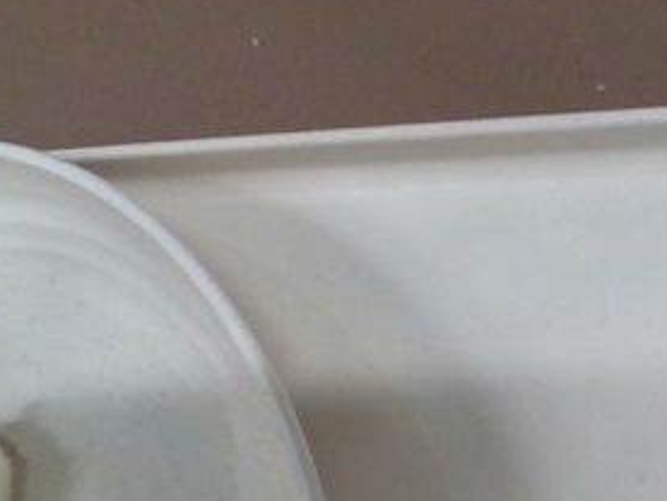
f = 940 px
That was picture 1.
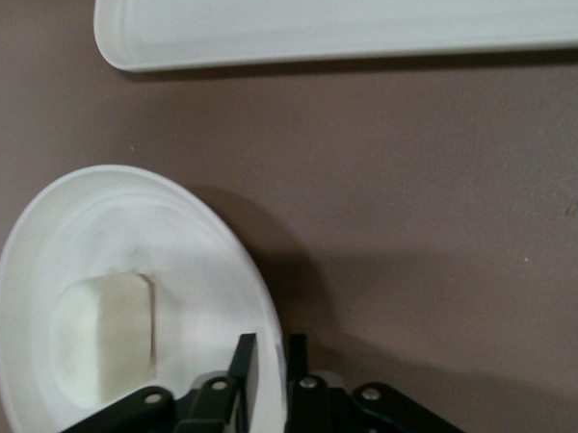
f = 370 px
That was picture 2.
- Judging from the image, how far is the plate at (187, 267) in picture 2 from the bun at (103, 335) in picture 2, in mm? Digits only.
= 51
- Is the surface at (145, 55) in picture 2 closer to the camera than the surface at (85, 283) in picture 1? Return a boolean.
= false
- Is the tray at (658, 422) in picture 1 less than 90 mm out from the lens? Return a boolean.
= false
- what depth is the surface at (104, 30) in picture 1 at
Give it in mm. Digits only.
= 228
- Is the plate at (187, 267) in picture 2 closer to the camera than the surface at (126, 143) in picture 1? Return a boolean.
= true
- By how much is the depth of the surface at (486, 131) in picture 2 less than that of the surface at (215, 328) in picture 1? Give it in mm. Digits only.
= 29
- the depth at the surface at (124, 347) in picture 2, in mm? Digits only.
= 188
